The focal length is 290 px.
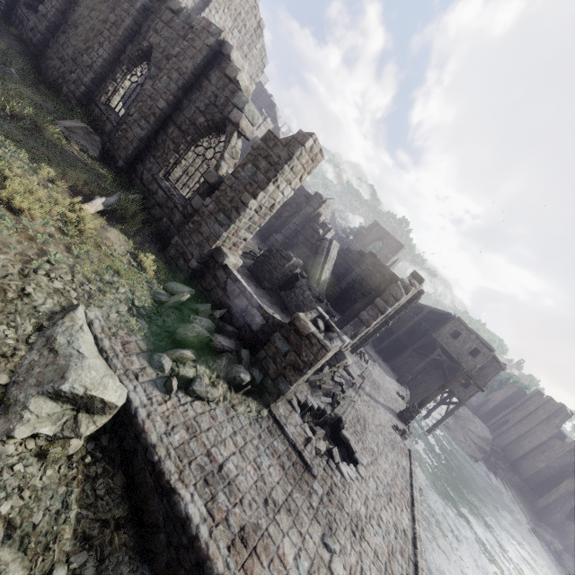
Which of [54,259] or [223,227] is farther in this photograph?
[223,227]

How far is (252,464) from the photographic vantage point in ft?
19.5

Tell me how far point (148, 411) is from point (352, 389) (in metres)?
11.5

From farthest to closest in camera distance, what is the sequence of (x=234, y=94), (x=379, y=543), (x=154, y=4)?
(x=154, y=4)
(x=234, y=94)
(x=379, y=543)

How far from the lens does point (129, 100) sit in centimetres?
1838

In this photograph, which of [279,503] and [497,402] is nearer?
[279,503]

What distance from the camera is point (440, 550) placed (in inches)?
530

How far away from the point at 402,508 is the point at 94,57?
68.2 ft

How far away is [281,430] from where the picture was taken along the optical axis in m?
7.55

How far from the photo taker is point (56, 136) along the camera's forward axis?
8.88 metres

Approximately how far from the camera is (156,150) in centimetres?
1060

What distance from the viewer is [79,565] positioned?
3.67m

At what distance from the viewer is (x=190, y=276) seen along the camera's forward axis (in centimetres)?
929

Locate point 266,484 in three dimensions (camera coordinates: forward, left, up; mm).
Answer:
(5836, 429, -4003)

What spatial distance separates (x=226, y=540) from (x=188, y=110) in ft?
39.4

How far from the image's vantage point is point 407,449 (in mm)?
14258

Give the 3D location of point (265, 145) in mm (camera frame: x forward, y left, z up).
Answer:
(8555, 655, 4211)

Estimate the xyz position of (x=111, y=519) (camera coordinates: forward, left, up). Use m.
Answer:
(4.23, 2.58, -3.42)

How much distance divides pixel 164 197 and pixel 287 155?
4811 mm

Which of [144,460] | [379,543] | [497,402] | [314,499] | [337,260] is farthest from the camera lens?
[497,402]

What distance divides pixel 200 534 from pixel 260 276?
10.5m

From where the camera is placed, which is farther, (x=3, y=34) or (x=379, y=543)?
(x=3, y=34)

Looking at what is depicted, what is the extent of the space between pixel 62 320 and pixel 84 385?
138cm
